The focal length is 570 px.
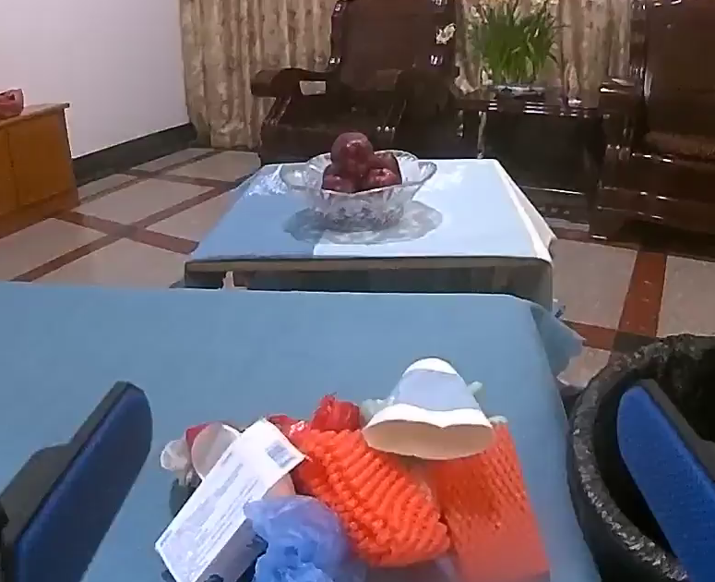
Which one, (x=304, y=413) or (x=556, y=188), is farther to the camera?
(x=556, y=188)

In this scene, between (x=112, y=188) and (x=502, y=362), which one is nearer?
(x=502, y=362)

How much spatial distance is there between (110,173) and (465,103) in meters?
2.46

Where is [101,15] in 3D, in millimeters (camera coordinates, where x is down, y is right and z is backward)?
(-1779, -1742, -3178)

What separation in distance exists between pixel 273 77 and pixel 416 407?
2.55m

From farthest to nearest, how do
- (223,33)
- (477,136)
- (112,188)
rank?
(223,33), (112,188), (477,136)

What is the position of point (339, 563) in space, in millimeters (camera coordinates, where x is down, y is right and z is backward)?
(170, -13, -326)

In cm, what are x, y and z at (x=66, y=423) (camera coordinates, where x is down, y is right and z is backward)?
(14.4, -30.3, -52.8)

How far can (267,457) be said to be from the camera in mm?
369

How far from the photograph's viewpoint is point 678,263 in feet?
6.05

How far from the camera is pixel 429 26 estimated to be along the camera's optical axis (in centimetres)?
269.9

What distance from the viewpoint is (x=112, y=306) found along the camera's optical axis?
758 mm

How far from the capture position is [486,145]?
262.1 centimetres

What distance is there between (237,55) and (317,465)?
3.81m

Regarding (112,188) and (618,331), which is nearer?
(618,331)

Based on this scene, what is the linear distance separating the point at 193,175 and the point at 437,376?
10.463ft

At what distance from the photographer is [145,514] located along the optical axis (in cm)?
42.5

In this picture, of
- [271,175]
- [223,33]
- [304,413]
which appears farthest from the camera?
[223,33]

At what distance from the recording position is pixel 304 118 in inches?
108.08

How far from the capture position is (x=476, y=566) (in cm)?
34.5

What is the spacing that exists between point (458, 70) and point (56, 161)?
7.567ft

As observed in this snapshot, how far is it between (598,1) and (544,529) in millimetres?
2724

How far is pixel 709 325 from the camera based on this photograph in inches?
57.65
